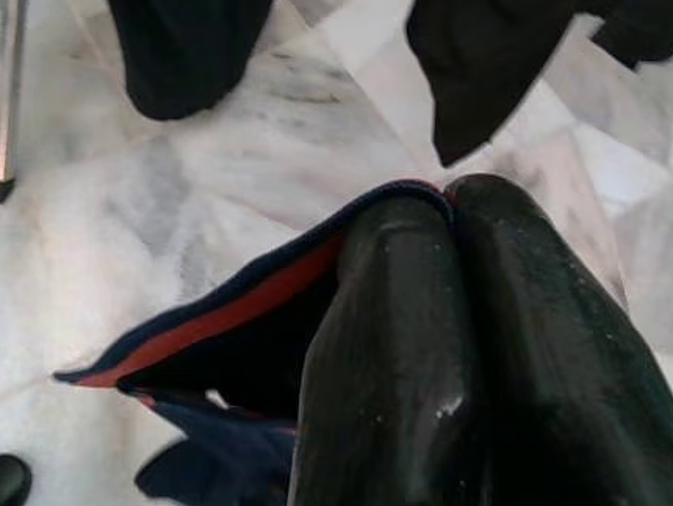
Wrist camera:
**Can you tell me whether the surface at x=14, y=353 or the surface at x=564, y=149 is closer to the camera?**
the surface at x=14, y=353

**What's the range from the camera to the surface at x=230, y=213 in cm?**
87.0cm

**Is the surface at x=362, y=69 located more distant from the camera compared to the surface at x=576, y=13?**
yes

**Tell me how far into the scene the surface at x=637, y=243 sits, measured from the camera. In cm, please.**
95.0cm

